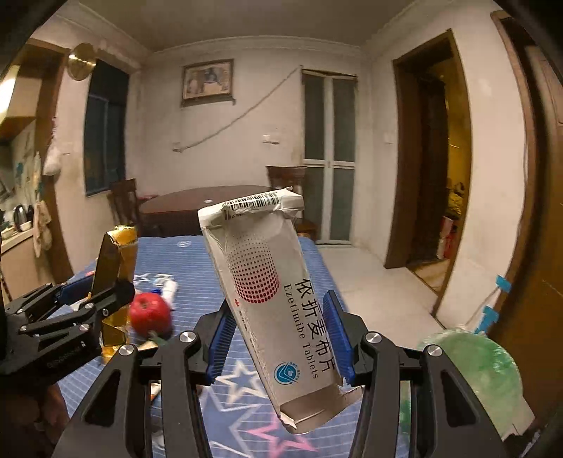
In terms of distance from the camera, does pixel (x=404, y=205) exceed pixel (x=250, y=152)? True or false?
False
Pixel (x=115, y=196) and pixel (x=388, y=181): which is further from the camera?
My answer is pixel (x=388, y=181).
How far off is pixel (x=221, y=105) from whoever took this picture?
Its depth is about 1.92 metres.
Tell me the distance from the viewpoint to pixel (x=257, y=123).
The depth is 2.03 metres.
What is the distance between pixel (x=250, y=152) and pixel (x=115, y=196), measured point to point?
About 1.42 metres.
Guess how far pixel (x=263, y=119) is from the lens.
It's 2.03 metres away.
